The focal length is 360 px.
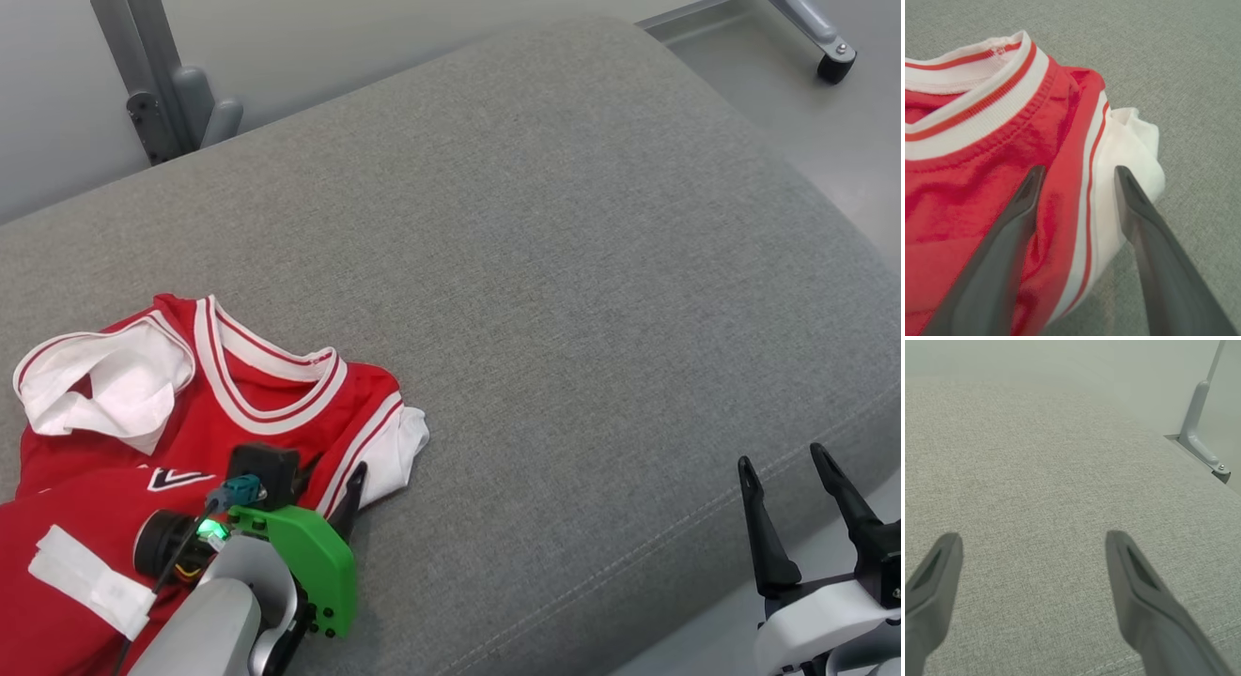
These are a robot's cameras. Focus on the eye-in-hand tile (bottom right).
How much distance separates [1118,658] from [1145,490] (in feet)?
0.524

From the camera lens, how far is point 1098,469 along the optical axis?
341mm

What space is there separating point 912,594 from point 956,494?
0.659 ft

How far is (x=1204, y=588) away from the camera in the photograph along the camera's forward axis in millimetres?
270

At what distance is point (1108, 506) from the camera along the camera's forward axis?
11.90 inches

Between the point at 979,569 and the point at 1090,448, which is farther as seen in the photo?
the point at 1090,448

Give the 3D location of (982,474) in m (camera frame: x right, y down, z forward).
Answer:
(-0.076, -0.029, 0.297)

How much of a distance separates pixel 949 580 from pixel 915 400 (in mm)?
353

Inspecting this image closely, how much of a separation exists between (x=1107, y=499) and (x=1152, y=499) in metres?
0.043

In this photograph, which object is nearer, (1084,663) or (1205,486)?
(1084,663)

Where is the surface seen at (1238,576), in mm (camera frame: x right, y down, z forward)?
(122, 51, 286)

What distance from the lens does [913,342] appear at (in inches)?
26.25

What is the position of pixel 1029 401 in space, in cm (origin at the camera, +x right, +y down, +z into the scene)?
(-5.3, -12.8, 43.3)

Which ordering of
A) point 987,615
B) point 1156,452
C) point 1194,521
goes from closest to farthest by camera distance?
point 987,615
point 1194,521
point 1156,452

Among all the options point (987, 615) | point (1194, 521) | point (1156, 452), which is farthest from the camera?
point (1156, 452)

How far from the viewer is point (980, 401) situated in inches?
16.06

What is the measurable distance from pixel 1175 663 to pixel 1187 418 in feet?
3.895

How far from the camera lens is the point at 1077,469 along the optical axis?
33.5 cm

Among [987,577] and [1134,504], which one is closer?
[987,577]

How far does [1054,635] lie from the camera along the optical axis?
0.696 feet

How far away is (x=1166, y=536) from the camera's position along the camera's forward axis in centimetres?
29.5

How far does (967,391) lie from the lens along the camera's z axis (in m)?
0.427
